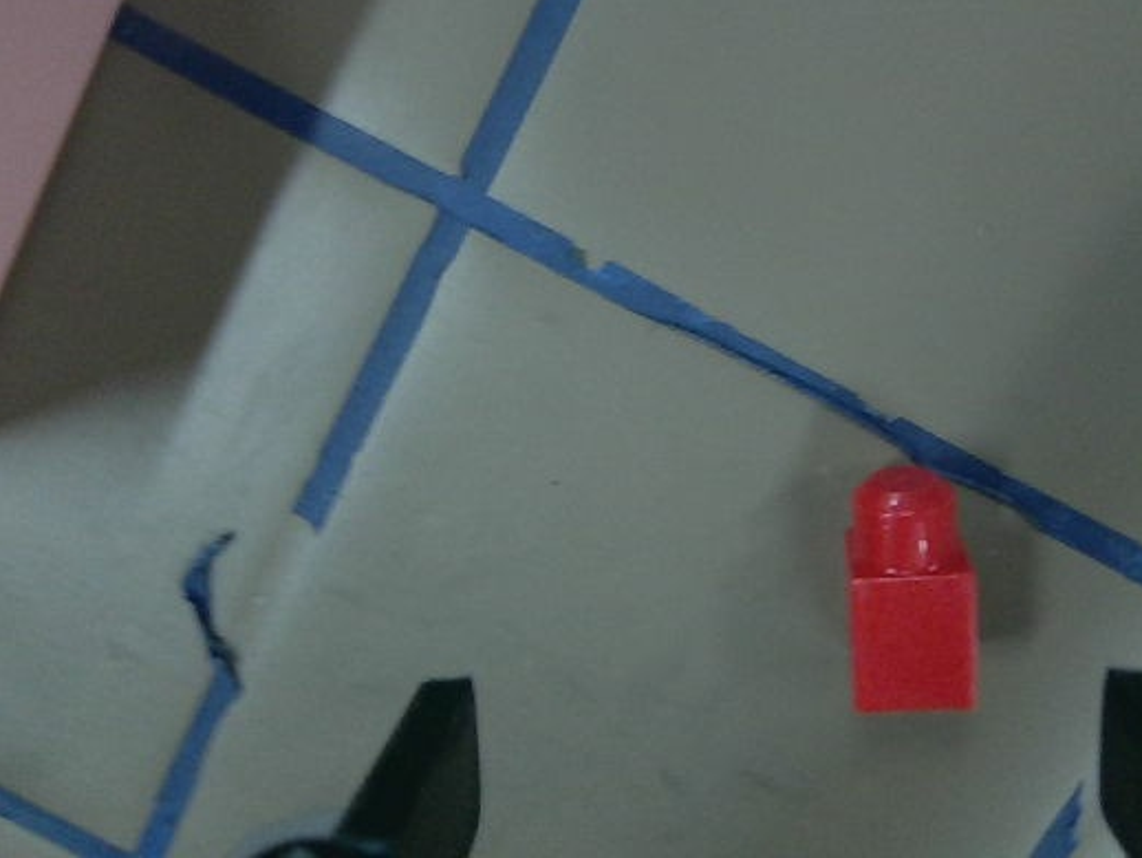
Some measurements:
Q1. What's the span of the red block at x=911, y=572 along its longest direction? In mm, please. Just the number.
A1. 60

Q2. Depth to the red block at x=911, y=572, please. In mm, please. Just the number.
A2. 253

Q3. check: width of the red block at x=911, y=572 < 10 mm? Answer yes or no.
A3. No

